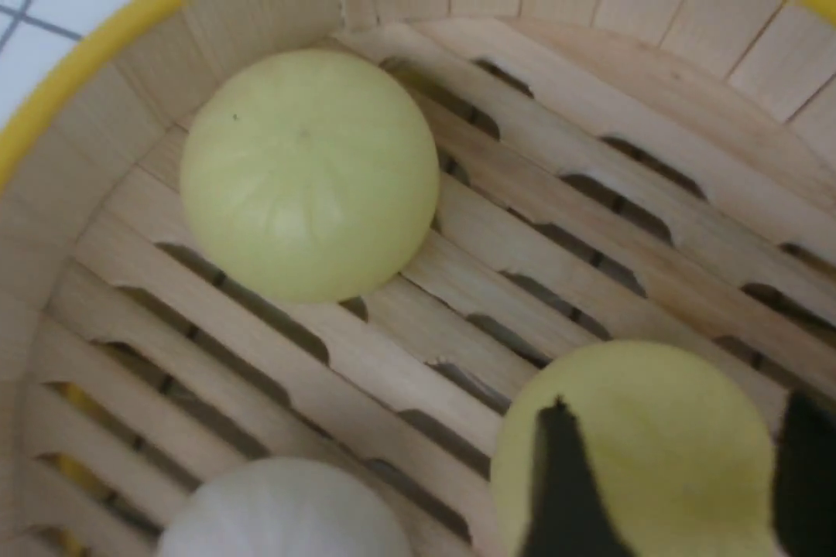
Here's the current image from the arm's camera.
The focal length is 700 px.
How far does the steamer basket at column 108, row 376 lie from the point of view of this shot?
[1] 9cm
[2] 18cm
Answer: 2
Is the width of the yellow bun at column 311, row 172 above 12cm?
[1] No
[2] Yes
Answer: 1
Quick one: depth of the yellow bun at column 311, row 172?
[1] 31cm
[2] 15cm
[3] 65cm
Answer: 2
